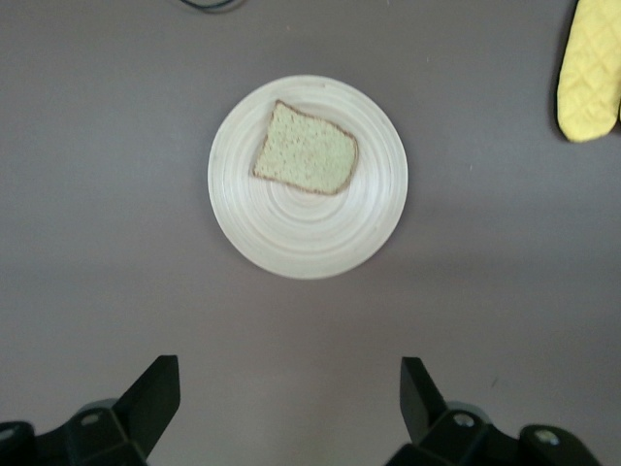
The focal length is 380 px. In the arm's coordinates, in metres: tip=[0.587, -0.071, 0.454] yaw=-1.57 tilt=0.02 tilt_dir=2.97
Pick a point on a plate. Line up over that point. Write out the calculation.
Plate: at (298, 233)
Where the gripper would land: (308, 245)
Offset right in the image ≈ -0.016 m
Offset up in the image ≈ 0.019 m
Image right, in the arm's axes = (cos(yaw), sin(yaw)) = (cos(-1.57), sin(-1.57)) = (0.001, -1.000)
Image up, in the arm's axes = (-sin(yaw), cos(yaw)) = (1.000, 0.001)
Move = offset right × image right + offset up × image up = -0.016 × (0.001, -1.000) + 0.019 × (1.000, 0.001) = (0.019, 0.016) m
New position = tip + move = (0.587, -0.071) + (0.019, 0.016) = (0.606, -0.055) m
Length of the move = √(0.019² + 0.016²) = 0.025 m
Lined up to begin with (within 0.02 m)? 0.025 ≥ 0.02, so no
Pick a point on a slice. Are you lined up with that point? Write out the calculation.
Slice: at (309, 154)
Where the gripper would land: (308, 245)
Offset right in the image ≈ 0.004 m
Offset up in the image ≈ 0.140 m
Image right, in the arm's axes = (cos(yaw), sin(yaw)) = (cos(-1.57), sin(-1.57)) = (0.001, -1.000)
Image up, in the arm's axes = (-sin(yaw), cos(yaw)) = (1.000, 0.001)
Move = offset right × image right + offset up × image up = 0.004 × (0.001, -1.000) + 0.140 × (1.000, 0.001) = (0.140, -0.004) m
New position = tip + move = (0.587, -0.071) + (0.140, -0.004) = (0.727, -0.075) m
Length of the move = √(0.140² + (-0.004)²) = 0.140 m
Lined up (within 0.02 m)? 0.140 ≥ 0.02, so no
